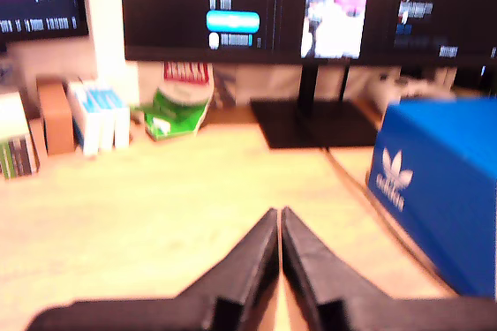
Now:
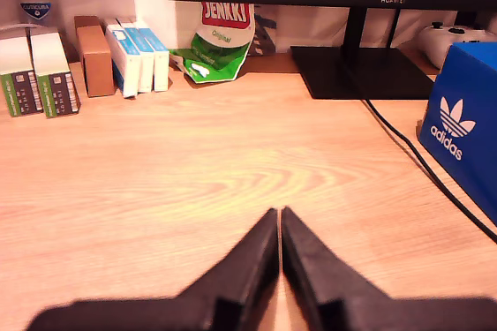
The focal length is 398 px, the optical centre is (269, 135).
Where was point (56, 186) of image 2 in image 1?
[12, 251]
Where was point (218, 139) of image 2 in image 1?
[178, 194]
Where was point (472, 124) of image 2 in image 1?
[410, 173]
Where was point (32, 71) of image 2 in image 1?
out of view
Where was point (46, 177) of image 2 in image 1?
[2, 242]
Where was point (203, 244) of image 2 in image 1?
hidden
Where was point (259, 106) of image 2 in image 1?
[219, 159]
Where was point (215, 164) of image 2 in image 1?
[174, 221]
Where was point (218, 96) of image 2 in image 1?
[179, 150]
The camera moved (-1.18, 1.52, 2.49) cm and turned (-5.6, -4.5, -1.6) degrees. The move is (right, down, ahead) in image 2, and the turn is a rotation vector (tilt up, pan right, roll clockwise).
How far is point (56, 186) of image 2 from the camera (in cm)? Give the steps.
Match in image 1: (12, 251)
Lens distortion: small
Corrected for the turn = (12, 251) rotated by (5.6, 4.5, 1.6) degrees = (57, 199)
Parallax in y = 199 − 186 = 13 px
Pixels from centre = 199 − 135 = 64 px
Depth = (focal length × move down − pixels from centre × move ahead) / parallax = (398 × 1.52 − 64 × 2.49) / 13 = (604.96 − 159.36) / 13 = 445.6 / 13 = 34.3 cm
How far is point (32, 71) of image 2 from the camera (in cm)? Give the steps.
Match in image 1: out of view, so can't triangulate
Estimated depth ≈ 40.9 cm
